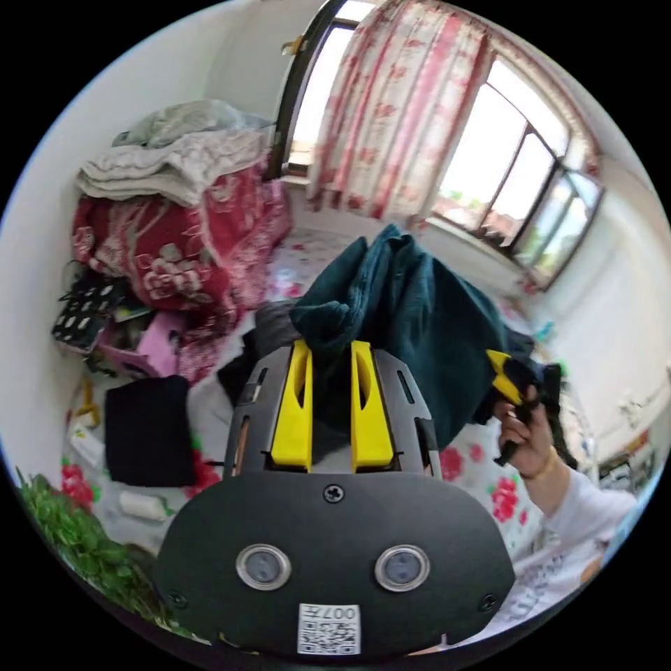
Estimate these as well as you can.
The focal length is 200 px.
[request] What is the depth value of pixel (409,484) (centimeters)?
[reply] The depth is 4.7 centimeters.
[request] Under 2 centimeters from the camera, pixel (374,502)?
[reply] No
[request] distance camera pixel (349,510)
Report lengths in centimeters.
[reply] Pixel (349,510) sits about 4.2 centimeters away.
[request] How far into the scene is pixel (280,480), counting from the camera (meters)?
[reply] Roughly 0.048 meters from the viewpoint.
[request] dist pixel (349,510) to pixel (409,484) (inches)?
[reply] Close to 0.8 inches.
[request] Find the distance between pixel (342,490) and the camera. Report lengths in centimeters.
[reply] Maybe 4.7 centimeters.
